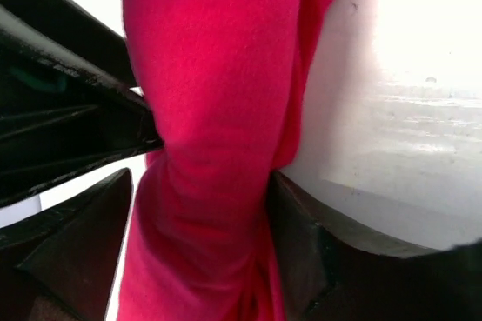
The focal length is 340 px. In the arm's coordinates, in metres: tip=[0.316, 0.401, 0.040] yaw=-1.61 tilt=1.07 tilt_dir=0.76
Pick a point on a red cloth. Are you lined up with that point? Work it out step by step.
Red cloth: at (225, 4)
Where the gripper would land if lowered straight down: (198, 178)
Gap right in the picture ≈ 0.039 m
Gap up in the picture ≈ 0.065 m
Picture right, in the arm's axes = (cos(yaw), sin(yaw)) = (cos(-1.61), sin(-1.61)) = (-0.039, -0.999)
Picture up, in the arm's axes = (-sin(yaw), cos(yaw)) = (0.999, -0.039)
Move = gap right × picture right + gap up × picture up = 0.039 × (-0.039, -0.999) + 0.065 × (0.999, -0.039) = (0.063, -0.041) m
New position = tip + move = (0.316, 0.401) + (0.063, -0.041) = (0.379, 0.360) m
Distance to move = √(0.063² + (-0.041)²) = 0.075 m
Lined up (within 0.02 m)? 0.075 ≥ 0.02, so no
